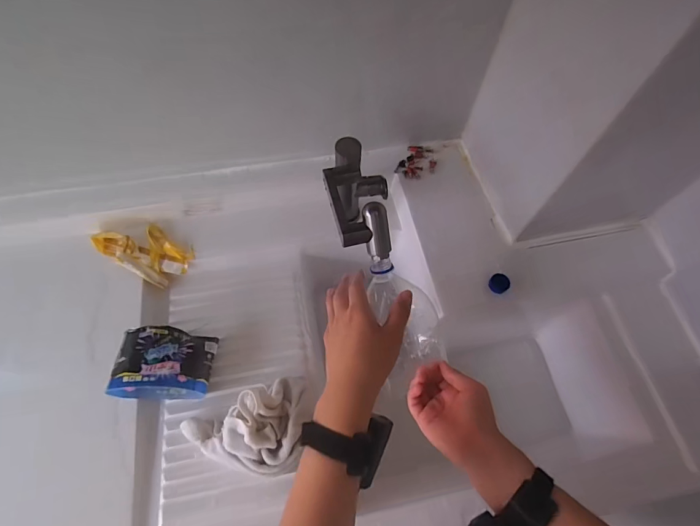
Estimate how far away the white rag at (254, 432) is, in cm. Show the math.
Edge pixels: (179, 427), (301, 427)
Real size ≈ 16.1 cm
Size in the image = 301 - 179 = 122 px
Focal length ≈ 390 px
Distance = focal length * real size / size in the image = 390 * 16.1 / 122 = 51.5 cm
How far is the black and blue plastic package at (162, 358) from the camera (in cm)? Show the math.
Edge pixels: (114, 363), (213, 363)
Real size ≈ 14.2 cm
Size in the image = 213 - 114 = 99 px
Distance = focal length * real size / size in the image = 390 * 14.2 / 99 = 55.9 cm
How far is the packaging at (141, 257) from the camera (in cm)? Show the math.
Edge pixels: (90, 236), (169, 284)
Real size ≈ 15.5 cm
Size in the image = sqrt((169 - 90)^2 + (284 - 236)^2) = 92 px
Distance = focal length * real size / size in the image = 390 * 15.5 / 92 = 65.7 cm
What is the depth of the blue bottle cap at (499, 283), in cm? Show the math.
Edge pixels: (488, 283), (510, 283)
Real size ≈ 3.4 cm
Size in the image = 510 - 488 = 22 px
Distance = focal length * real size / size in the image = 390 * 3.4 / 22 = 60.3 cm
